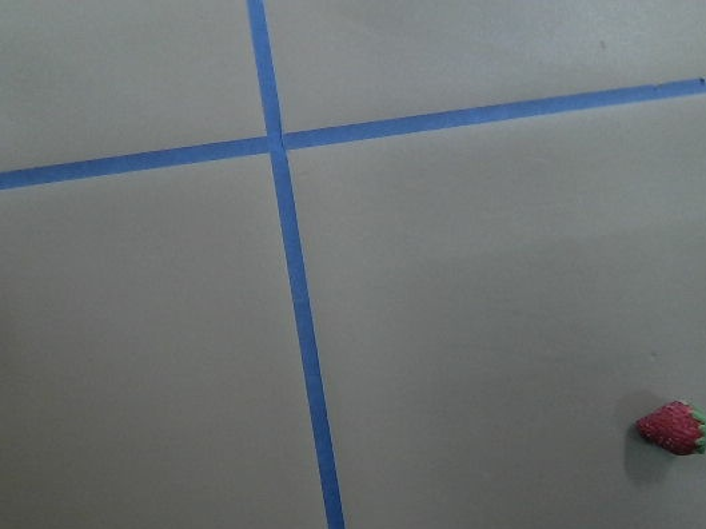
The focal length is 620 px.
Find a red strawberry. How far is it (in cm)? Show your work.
Pixel: (677, 428)
Opposite edges: (671, 402), (671, 452)
Size in the image = 452 - 402 = 50 px
Actual size ≈ 2.8 cm
Distance = focal length × actual size / size in the image = 620 × 2.8 / 50 = 34.7 cm
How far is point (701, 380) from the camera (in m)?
0.378
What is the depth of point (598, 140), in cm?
37.6
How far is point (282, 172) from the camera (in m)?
0.365
